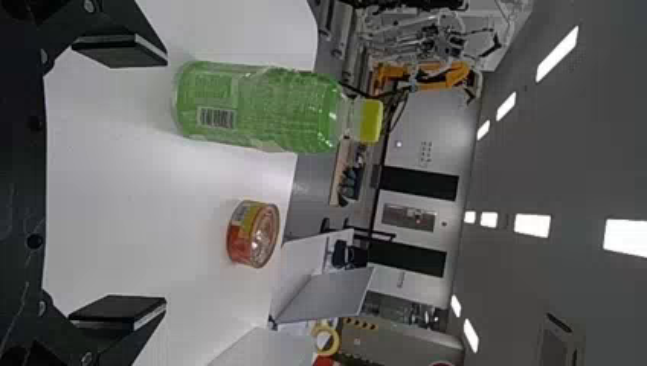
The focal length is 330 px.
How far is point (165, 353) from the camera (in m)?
0.293
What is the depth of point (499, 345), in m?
4.976
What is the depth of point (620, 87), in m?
3.102
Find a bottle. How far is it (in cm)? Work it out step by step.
Location: (275, 110)
Edges: (274, 152), (281, 70)
Apparent size = √((281 - 274)² + (152 - 70)²) = 82 px
True size ≈ 5.8 cm
Depth = focal length · true size / apparent size = 330 · 5.8 / 82 = 23.3 cm
